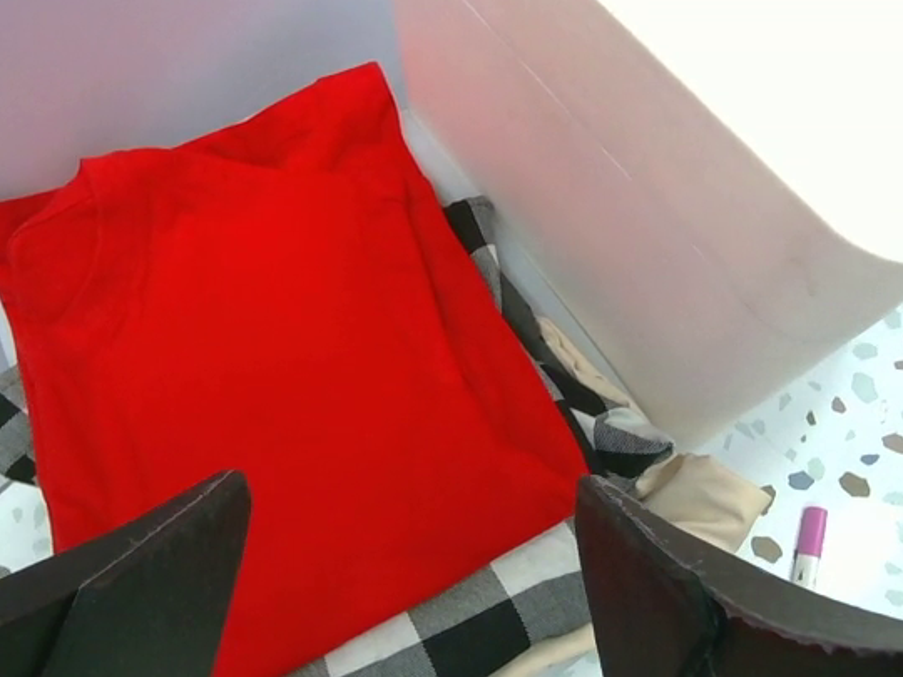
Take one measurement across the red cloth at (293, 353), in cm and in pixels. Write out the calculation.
Real span: about 23.5 cm
Edge pixels: (44, 485), (470, 261)
Span in the image = sqrt((470 - 44)^2 + (485 - 261)^2) = 481 px
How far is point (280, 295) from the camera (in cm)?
35.2
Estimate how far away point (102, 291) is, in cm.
35.5
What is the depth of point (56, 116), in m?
0.334
